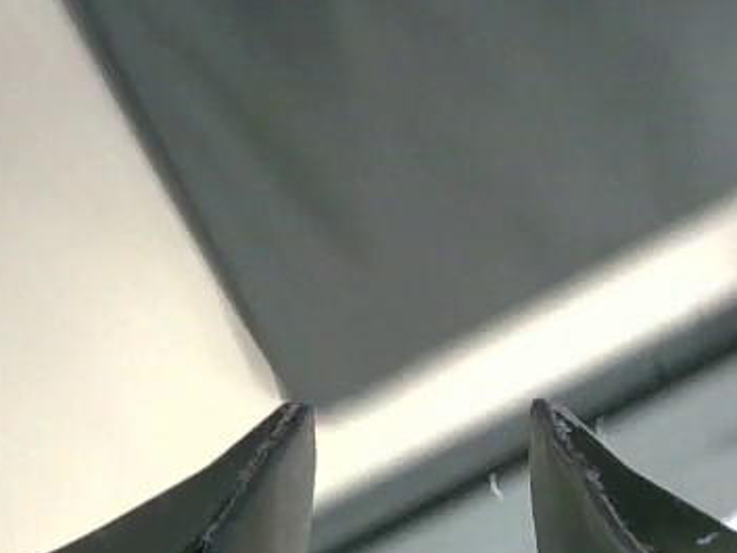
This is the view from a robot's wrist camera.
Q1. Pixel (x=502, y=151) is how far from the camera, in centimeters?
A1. Pixel (x=502, y=151) sits about 26 cm away.

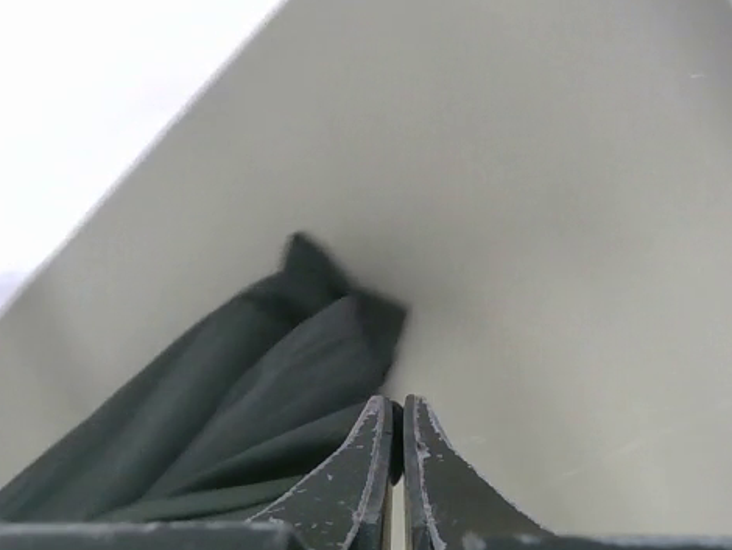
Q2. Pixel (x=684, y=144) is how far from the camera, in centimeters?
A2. Pixel (x=684, y=144) sits about 44 cm away.

